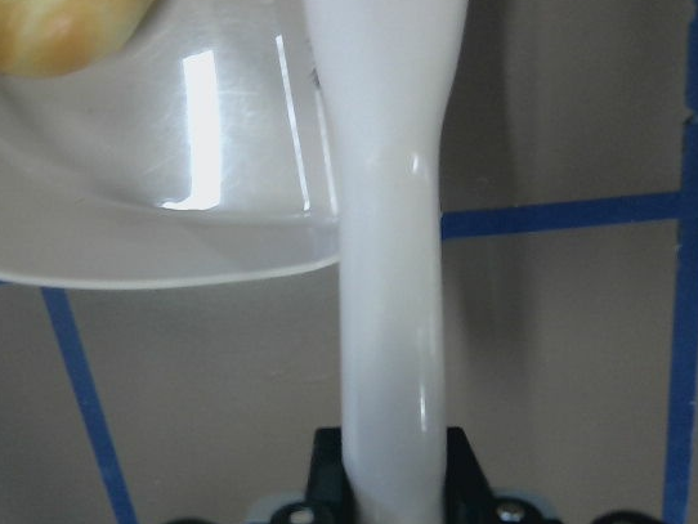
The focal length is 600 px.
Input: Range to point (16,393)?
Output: ~26.2 cm
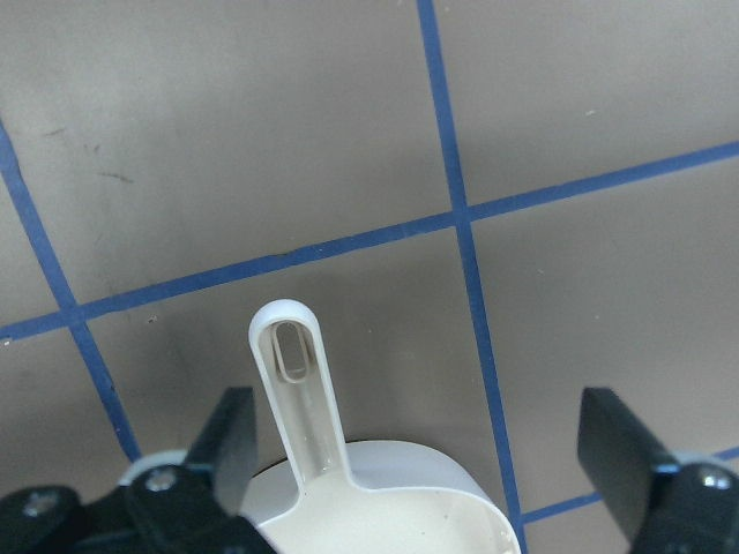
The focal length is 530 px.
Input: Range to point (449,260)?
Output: ~33.4 cm
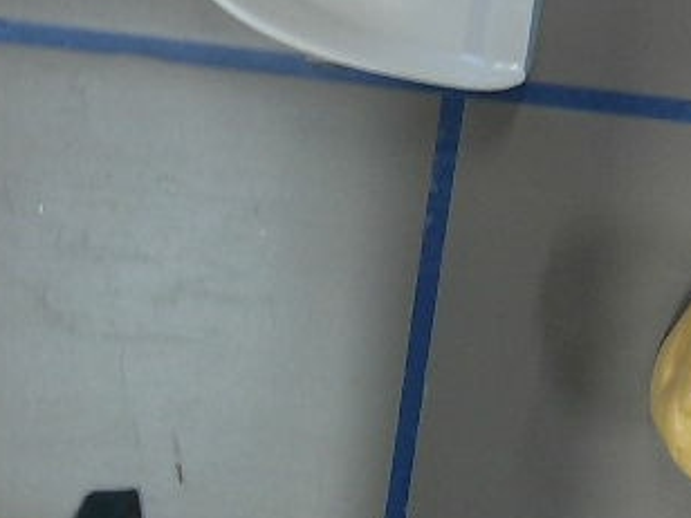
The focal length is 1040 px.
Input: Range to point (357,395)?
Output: ~46.7 cm
